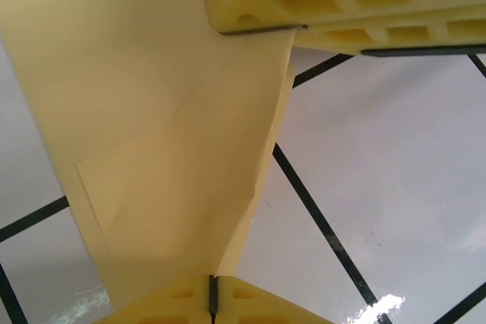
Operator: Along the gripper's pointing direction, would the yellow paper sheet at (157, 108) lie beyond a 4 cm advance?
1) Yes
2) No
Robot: 1
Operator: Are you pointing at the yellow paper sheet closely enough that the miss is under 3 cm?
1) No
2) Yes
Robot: 1
